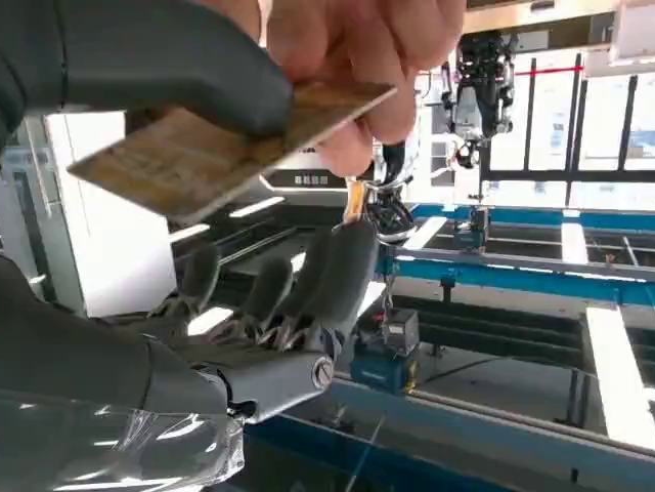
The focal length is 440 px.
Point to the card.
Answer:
(220, 147)

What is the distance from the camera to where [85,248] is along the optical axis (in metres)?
3.22

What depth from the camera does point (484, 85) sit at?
13.066ft

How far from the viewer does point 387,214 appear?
6.735ft

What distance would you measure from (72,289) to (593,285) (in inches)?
160.60

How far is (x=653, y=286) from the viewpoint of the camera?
11.310ft

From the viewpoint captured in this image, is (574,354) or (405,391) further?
(574,354)

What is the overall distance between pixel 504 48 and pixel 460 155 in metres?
0.98

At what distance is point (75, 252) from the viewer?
314.4 cm

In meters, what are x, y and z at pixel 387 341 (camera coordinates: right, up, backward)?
(0.280, -0.458, -2.149)

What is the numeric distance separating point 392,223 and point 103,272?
245.5 cm

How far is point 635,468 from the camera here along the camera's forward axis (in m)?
1.85

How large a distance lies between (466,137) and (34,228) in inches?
148.40

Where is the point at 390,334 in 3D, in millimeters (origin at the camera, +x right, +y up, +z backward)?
(292, -419, -2128)

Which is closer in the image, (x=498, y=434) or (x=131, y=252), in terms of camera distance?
(x=498, y=434)

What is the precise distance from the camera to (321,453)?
2.17 metres

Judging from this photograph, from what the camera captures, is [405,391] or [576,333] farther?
[576,333]

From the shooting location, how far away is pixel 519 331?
10.769ft
